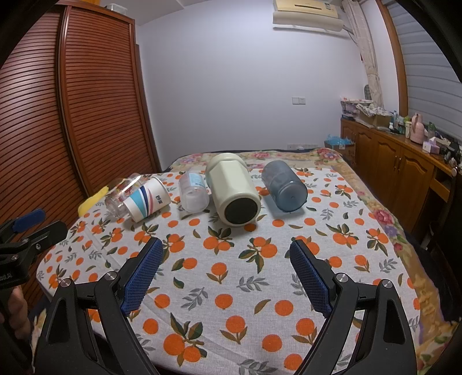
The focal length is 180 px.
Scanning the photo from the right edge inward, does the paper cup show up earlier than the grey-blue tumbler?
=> no
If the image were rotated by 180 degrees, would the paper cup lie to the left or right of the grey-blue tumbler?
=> right
